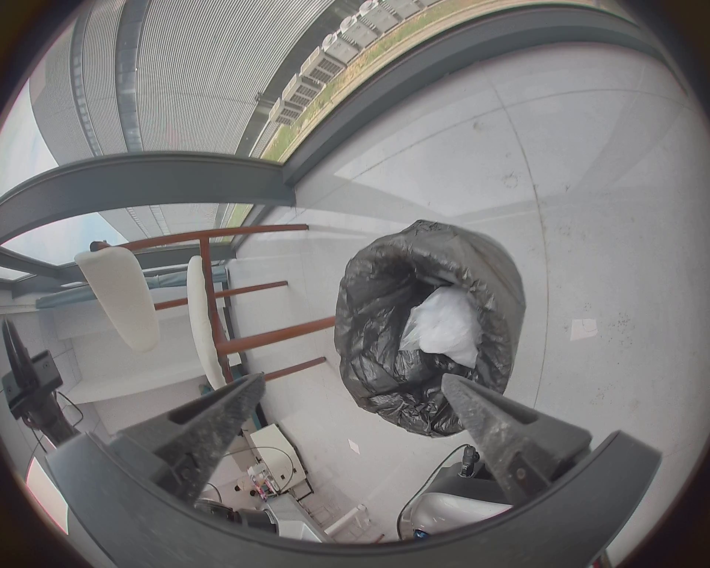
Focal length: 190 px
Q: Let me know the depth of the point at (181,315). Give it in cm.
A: 217.3 cm.
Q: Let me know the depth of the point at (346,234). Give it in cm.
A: 59.1 cm.
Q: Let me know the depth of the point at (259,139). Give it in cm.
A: 53.0 cm.
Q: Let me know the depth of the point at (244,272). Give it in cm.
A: 163.2 cm.
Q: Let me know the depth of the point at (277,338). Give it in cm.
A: 40.4 cm.
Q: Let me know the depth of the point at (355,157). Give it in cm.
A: 51.3 cm.
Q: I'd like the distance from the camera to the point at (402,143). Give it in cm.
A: 40.0 cm.
